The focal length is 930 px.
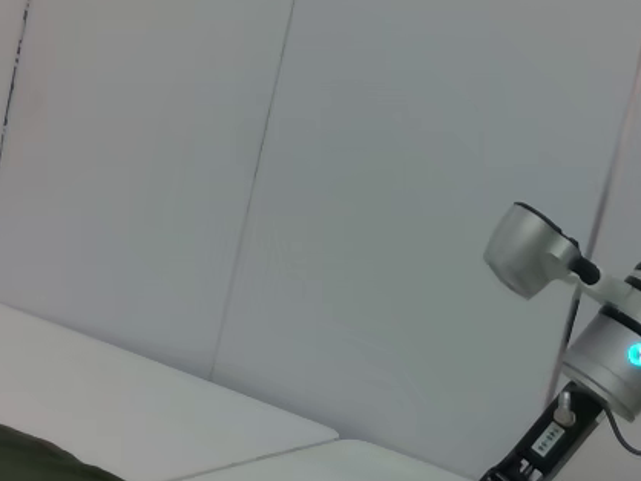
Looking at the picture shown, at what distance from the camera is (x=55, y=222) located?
46.21 inches

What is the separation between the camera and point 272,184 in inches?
41.04

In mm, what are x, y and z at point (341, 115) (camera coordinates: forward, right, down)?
(1007, 22, -133)

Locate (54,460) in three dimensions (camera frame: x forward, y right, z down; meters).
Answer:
(0.666, -0.193, 0.160)

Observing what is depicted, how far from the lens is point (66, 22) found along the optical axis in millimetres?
1174

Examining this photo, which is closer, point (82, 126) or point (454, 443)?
point (454, 443)

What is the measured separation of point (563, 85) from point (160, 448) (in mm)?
501

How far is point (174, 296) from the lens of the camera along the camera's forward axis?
109.8cm

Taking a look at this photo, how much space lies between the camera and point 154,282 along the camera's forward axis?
1.110 m

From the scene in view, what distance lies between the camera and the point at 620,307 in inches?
22.87

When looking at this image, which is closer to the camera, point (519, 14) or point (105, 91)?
point (519, 14)

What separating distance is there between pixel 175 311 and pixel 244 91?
10.59 inches

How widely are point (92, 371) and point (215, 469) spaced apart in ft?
0.869

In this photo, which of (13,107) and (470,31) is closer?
(470,31)

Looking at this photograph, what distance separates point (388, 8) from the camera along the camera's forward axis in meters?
0.986

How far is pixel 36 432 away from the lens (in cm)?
74.3

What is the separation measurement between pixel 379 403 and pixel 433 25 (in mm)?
391

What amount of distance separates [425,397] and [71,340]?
0.428 m

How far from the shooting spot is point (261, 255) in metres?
1.046

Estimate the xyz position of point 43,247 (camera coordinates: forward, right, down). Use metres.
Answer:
(1.181, -0.352, 0.009)

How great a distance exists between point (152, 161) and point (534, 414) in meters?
0.527
